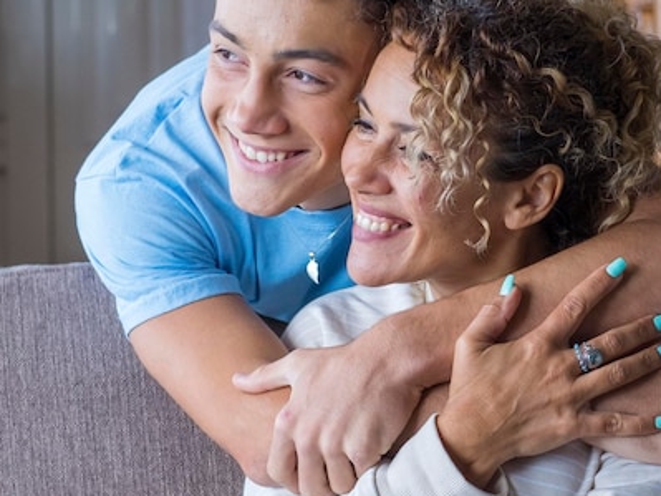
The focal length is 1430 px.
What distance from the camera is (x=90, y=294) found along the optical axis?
5.83 ft

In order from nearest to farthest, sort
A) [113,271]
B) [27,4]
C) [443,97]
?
[443,97] < [113,271] < [27,4]

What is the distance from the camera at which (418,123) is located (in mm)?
1343

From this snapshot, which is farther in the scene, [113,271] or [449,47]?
[113,271]

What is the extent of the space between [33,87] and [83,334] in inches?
145

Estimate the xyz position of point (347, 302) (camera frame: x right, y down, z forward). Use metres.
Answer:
(0.02, 0.06, 1.55)

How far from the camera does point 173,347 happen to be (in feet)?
5.06

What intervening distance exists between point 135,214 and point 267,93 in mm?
220

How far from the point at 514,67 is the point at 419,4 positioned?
0.14 m

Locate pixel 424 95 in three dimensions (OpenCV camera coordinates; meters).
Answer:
(0.09, -0.14, 1.34)

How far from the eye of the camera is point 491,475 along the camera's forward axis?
1.31 meters

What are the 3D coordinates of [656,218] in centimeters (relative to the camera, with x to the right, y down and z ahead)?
(33, -3, 143)

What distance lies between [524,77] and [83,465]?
73 cm

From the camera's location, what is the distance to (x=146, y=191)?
64.2 inches

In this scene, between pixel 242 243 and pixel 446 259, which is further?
pixel 242 243

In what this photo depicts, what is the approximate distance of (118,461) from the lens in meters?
1.71

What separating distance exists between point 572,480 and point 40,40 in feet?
13.9

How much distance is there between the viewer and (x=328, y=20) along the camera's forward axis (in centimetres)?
149

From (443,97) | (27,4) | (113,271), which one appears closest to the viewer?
(443,97)

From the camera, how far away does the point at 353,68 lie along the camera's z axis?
1506 mm

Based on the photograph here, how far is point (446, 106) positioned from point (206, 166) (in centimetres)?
44

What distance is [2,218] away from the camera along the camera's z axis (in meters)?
5.31
